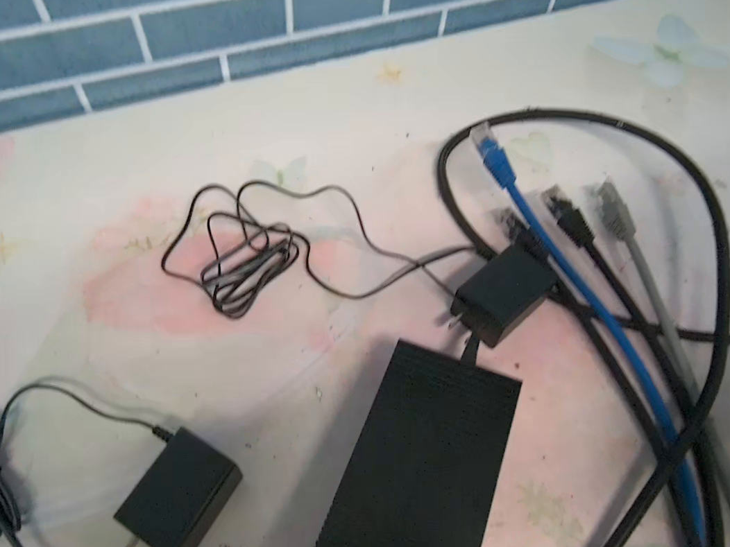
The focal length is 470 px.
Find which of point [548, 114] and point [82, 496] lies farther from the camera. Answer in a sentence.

Comparing how far point [548, 114] and point [82, 496] are from the camera, the farther is point [548, 114].

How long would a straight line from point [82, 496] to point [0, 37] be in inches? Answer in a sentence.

The distance from point [82, 496] to point [0, 37] is 13.2 inches.

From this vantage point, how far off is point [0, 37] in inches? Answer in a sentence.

Point [0, 37] appears at a camera distance of 14.2 inches.

